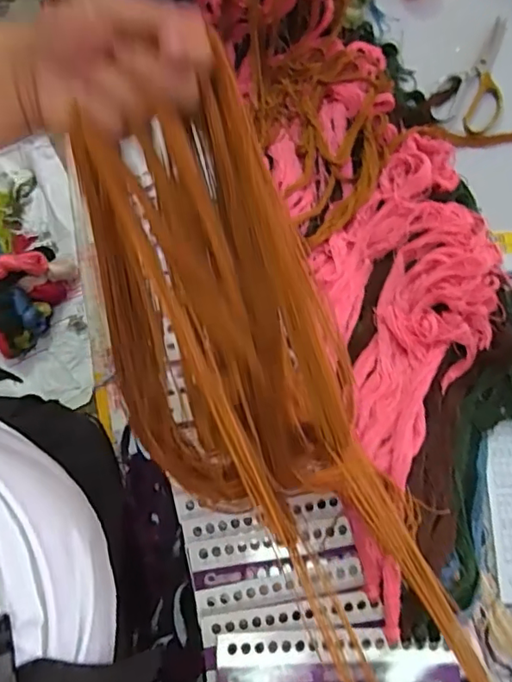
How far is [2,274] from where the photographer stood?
1.26 meters

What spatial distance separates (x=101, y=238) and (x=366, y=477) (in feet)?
0.78

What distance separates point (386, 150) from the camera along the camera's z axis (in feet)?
2.39

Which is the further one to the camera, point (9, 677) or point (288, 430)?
point (288, 430)

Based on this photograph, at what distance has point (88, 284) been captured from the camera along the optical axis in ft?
2.43

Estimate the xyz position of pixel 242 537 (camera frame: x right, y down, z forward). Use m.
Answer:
(-0.013, 0.204, 0.577)

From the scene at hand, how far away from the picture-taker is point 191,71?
302 millimetres

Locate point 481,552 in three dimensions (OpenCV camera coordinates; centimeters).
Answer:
(25.3, 23.6, 61.2)

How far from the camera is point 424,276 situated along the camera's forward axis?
65.0 cm

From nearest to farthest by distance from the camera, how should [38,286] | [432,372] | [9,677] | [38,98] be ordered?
[9,677] < [38,98] < [432,372] < [38,286]

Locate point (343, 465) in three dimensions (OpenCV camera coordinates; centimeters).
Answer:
(5.9, 8.2, 36.4)

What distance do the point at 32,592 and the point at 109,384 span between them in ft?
1.35

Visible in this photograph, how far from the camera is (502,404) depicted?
2.144ft

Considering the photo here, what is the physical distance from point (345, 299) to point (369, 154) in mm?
223

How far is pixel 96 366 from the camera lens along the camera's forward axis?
719 mm

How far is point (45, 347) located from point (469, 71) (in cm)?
110.1

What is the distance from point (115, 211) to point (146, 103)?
0.07 meters

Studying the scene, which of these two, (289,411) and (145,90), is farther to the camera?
(289,411)

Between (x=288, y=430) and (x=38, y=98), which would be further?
(x=288, y=430)

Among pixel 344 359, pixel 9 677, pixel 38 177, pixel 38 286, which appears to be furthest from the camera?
pixel 38 177

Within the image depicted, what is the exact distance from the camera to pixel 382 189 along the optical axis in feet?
2.35

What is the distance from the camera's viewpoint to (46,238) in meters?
1.40

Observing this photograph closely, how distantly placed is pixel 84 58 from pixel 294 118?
500 millimetres
